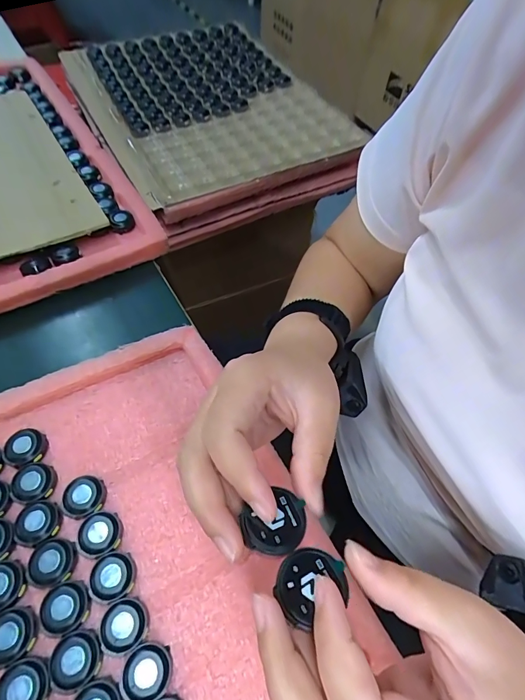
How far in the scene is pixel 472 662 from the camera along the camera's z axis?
13.9cm

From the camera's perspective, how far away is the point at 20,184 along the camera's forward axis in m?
0.469

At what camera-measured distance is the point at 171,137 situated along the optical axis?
0.627 metres

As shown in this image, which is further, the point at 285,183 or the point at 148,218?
the point at 285,183

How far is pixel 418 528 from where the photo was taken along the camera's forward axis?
0.336 meters

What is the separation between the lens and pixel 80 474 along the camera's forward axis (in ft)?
1.006

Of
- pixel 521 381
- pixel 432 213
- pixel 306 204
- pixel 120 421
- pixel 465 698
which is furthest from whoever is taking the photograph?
pixel 306 204

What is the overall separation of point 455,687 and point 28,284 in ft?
1.428

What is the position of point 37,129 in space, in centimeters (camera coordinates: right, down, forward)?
(-29.9, -29.4, 50.9)

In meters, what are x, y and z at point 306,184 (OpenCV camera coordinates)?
(0.073, -0.275, 0.634)

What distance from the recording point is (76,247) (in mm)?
419

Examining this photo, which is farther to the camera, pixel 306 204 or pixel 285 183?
pixel 306 204

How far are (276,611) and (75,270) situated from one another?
372mm

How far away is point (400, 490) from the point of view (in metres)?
0.342

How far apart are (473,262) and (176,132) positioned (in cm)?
57.4

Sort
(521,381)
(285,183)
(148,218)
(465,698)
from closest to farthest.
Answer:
1. (465,698)
2. (521,381)
3. (148,218)
4. (285,183)

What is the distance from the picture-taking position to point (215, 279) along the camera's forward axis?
2.307ft

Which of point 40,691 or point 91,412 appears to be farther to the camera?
point 91,412

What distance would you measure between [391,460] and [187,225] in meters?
0.425

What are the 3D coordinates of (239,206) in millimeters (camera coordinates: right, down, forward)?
(-35, -223, 594)

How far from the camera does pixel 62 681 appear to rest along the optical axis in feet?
0.755

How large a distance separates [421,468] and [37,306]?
1.353 feet

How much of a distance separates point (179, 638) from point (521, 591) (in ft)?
0.690
